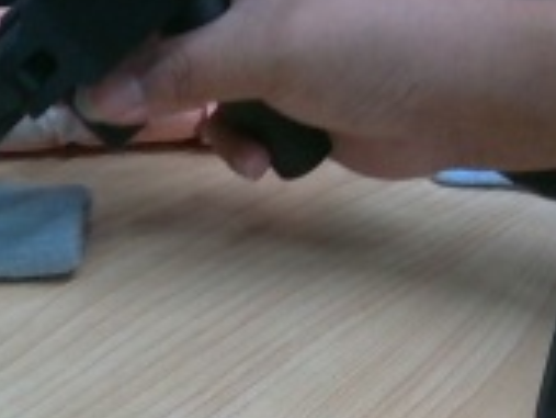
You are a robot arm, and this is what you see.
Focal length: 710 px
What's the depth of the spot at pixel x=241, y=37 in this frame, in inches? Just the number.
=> 8.7
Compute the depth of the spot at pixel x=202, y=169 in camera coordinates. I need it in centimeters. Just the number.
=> 33.3
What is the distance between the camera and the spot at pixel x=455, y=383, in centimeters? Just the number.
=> 21.6
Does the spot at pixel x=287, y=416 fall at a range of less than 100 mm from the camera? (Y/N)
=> N
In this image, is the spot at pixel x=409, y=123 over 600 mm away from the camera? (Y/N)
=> N
